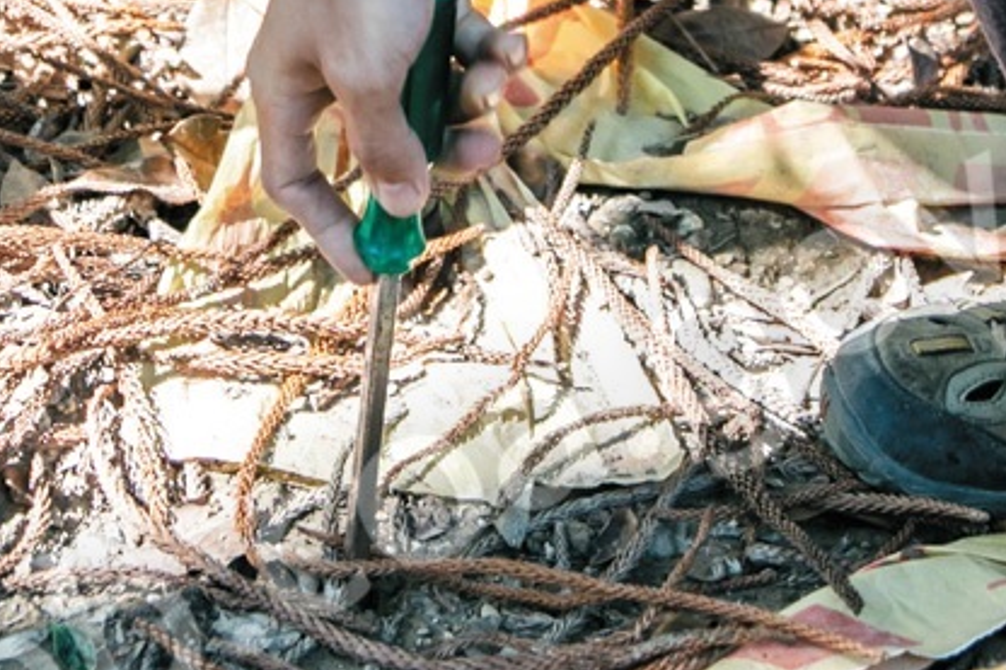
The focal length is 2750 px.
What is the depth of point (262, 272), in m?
1.175
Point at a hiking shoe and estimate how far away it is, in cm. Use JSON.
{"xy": [990, 414], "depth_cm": 106.6}
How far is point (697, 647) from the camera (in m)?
1.002
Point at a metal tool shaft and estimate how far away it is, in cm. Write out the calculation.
Pixel: (373, 422)
Edges: (359, 559), (388, 279)
Span in the image = sqrt((388 - 359)^2 + (559 - 279)^2) = 281 px
True span: about 10.5 cm
Distance = focal length * true span / span in the image = 2750 * 10.5 / 281 = 102.8 cm
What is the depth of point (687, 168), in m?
1.212
